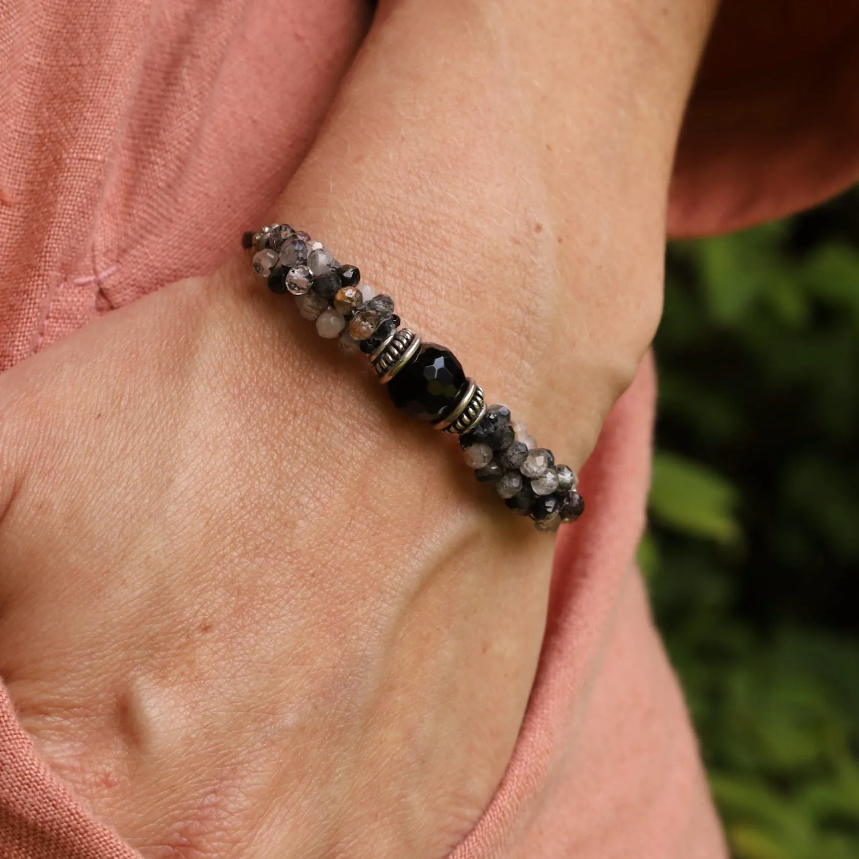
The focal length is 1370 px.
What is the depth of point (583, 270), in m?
0.196
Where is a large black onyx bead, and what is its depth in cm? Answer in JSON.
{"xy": [429, 383], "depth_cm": 18.1}
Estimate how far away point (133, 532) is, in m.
0.175
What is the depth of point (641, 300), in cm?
20.5
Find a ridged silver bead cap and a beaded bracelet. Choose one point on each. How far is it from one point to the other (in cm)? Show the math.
Ridged silver bead cap: at (395, 354), depth ≈ 18.2 cm
Beaded bracelet: at (417, 373), depth ≈ 18.0 cm
Offset in the image plane ≈ 0.4 cm
Depth offset = 18.2 - 18.0 = 0.2 cm
Straight-line distance = sqrt(offset in the image plane^2 + depth offset^2) = sqrt(0.4^2 + 0.2^2) = 0.4 cm
